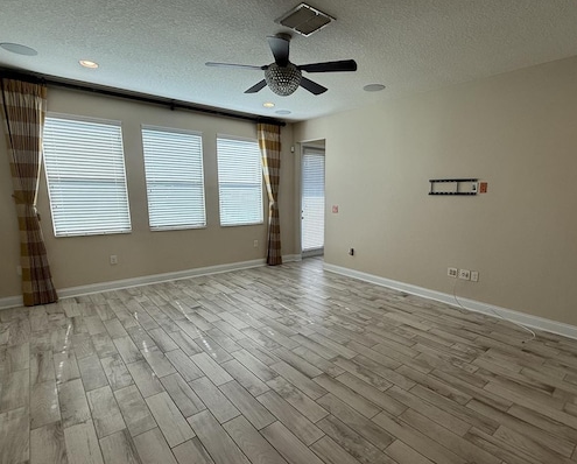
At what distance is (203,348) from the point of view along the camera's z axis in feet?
8.64

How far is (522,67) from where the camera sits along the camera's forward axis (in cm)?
305

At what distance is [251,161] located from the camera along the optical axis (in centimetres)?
548

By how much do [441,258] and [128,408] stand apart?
3.59 m

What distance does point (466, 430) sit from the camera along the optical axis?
1683 millimetres

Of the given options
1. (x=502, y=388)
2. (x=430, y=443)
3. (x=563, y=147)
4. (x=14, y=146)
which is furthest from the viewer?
(x=14, y=146)

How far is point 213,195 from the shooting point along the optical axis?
5042mm

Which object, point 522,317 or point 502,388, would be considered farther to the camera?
point 522,317

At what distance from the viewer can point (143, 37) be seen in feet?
8.52

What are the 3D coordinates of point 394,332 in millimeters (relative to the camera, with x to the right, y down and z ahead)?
(1039, 996, 2904)

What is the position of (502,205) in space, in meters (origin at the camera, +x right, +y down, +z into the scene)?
(2.28, -0.26, 3.25)

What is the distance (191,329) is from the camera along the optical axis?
300 cm

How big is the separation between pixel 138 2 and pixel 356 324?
125 inches

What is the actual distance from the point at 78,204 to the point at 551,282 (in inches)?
214

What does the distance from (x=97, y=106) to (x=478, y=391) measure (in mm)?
5012

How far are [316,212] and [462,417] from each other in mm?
4871

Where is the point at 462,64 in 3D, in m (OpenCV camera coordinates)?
(1.67, -1.59, 3.03)

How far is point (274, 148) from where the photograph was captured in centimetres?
553

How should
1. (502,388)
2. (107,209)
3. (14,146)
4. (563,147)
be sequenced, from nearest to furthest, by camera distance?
(502,388)
(563,147)
(14,146)
(107,209)

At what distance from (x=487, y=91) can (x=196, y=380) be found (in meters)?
3.96

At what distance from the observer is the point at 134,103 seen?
4225 mm

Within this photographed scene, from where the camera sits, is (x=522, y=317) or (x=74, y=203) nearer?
(x=522, y=317)

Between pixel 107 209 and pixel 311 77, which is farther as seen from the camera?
pixel 107 209
